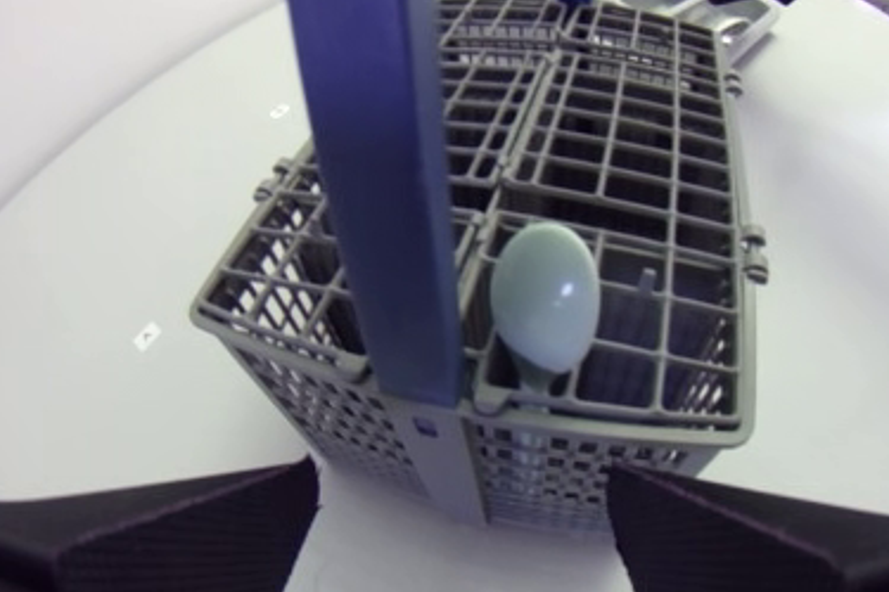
the pale green spoon located at (546, 294), width
1. 1 centimeter 2. 2 centimeters
Answer: 2. 2 centimeters
For this image, determine the depth of the pale green spoon located at (546, 294).
1. 3 centimeters 2. 10 centimeters 3. 5 centimeters 4. 20 centimeters
Answer: 2. 10 centimeters
